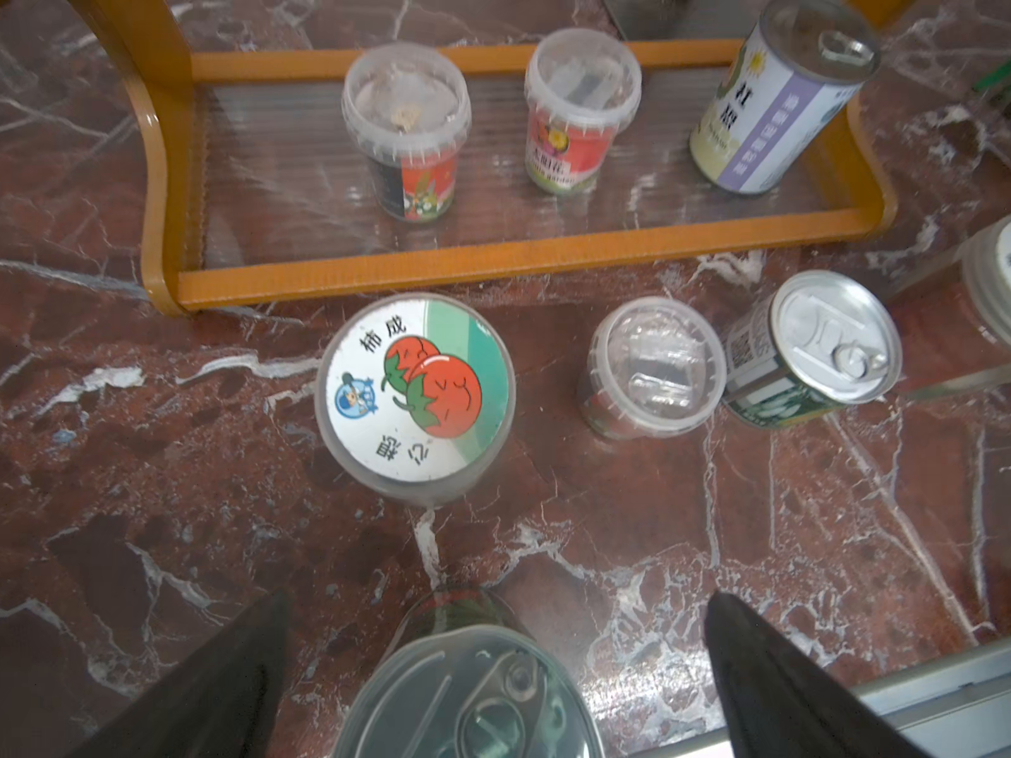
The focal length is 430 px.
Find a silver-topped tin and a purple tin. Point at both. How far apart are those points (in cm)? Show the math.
Silver-topped tin: pixel (822, 340), depth ≈ 23.7 cm
Purple tin: pixel (769, 105), depth ≈ 26.2 cm
Offset in the image plane ≈ 13.9 cm
Depth offset = 26.2 − 23.7 = 2.5 cm
Distance = √(offset in the image plane² + depth offset²) = √(13.9² + 2.5²) = 14.1 cm
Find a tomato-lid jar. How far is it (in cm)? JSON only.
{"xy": [414, 388], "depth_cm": 17.7}
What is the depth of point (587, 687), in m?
0.225
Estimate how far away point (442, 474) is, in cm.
16.7
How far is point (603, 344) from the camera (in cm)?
21.3
